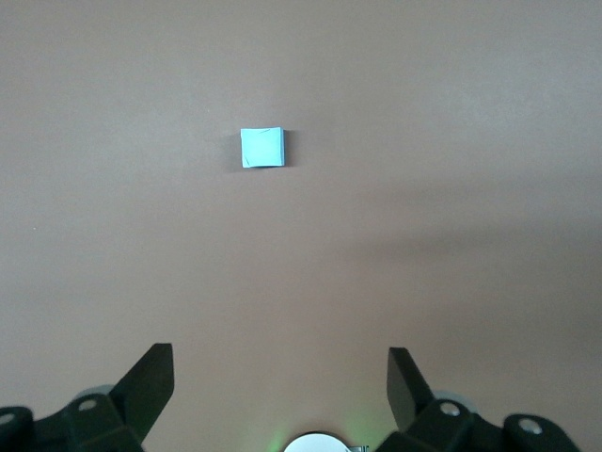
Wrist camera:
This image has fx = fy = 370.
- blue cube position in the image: column 261, row 147
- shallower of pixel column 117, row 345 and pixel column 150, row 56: pixel column 150, row 56
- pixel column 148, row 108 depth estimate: 61.0 centimeters
